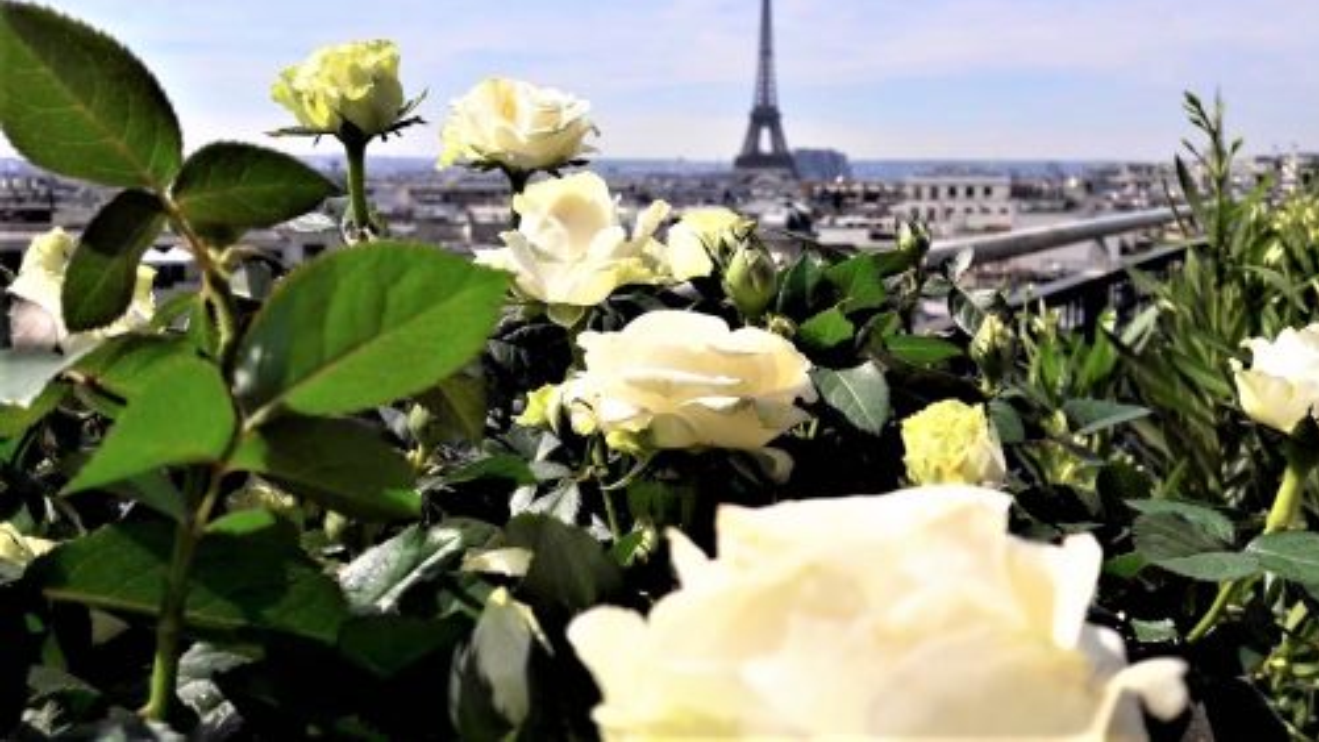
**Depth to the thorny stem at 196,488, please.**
~50.8 centimeters

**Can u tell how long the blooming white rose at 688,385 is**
~7.4 centimeters

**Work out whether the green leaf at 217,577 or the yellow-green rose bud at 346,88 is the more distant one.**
The yellow-green rose bud

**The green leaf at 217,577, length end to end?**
~7.9 centimeters

